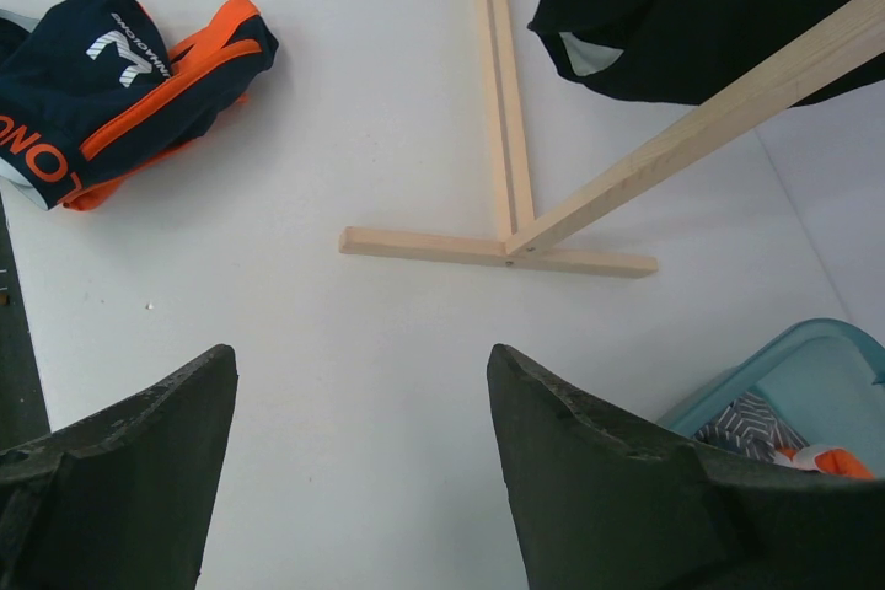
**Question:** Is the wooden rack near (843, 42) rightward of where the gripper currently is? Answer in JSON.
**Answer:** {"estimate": true}

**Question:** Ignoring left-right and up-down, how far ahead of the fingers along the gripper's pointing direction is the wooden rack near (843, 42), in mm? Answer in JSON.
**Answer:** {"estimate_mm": 111}

